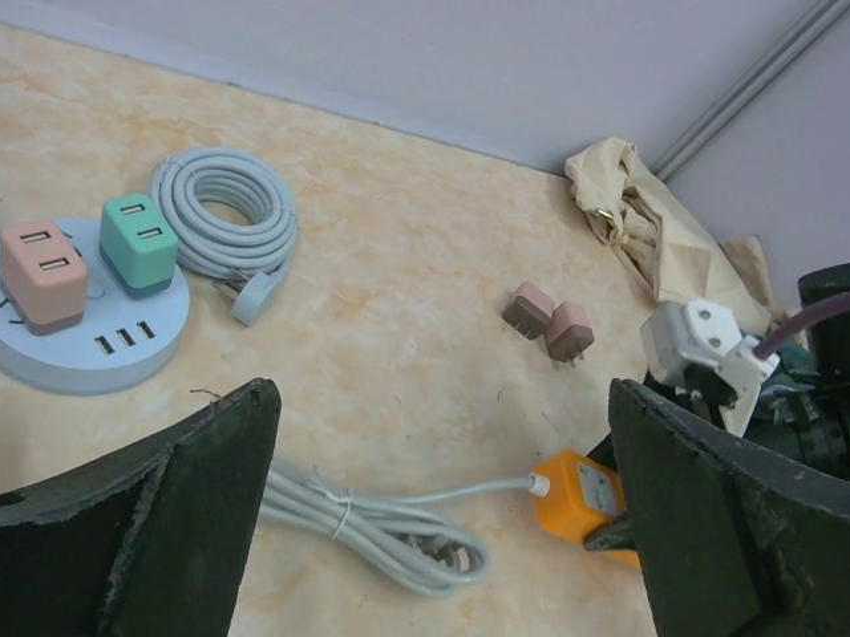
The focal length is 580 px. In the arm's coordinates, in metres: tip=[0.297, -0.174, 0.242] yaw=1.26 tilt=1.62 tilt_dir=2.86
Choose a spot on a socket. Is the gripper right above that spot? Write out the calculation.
Socket: at (98, 357)
Where the gripper would land: (226, 620)
Error right in the image ≈ -0.106 m
Error up in the image ≈ 0.107 m
Image right, in the arm's axes = (cos(yaw), sin(yaw)) = (cos(1.26), sin(1.26)) = (0.306, 0.952)
Image up, in the arm's axes = (-sin(yaw), cos(yaw)) = (-0.952, 0.306)
Move = error right × image right + error up × image up = -0.106 × (0.306, 0.952) + 0.107 × (-0.952, 0.306) = (-0.134, -0.068) m
Goal = tip + move = (0.297, -0.174) + (-0.134, -0.068) = (0.163, -0.242) m
Length of the move = √((-0.134)² + (-0.068)²) = 0.150 m
Lined up (within 0.02 m)? 0.150 ≥ 0.02, so no
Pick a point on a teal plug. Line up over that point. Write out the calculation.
Teal plug: at (137, 235)
Where the gripper would land: (226, 620)
Error right in the image ≈ -0.110 m
Error up in the image ≈ 0.153 m
Image right, in the arm's axes = (cos(yaw), sin(yaw)) = (cos(1.26), sin(1.26)) = (0.306, 0.952)
Image up, in the arm's axes = (-sin(yaw), cos(yaw)) = (-0.952, 0.306)
Move = error right × image right + error up × image up = -0.110 × (0.306, 0.952) + 0.153 × (-0.952, 0.306) = (-0.179, -0.058) m
Goal = tip + move = (0.297, -0.174) + (-0.179, -0.058) = (0.118, -0.232) m
Length of the move = √((-0.179)² + (-0.058)²) = 0.188 m
Lined up already (within 0.02 m)? 0.188 ≥ 0.02, so no
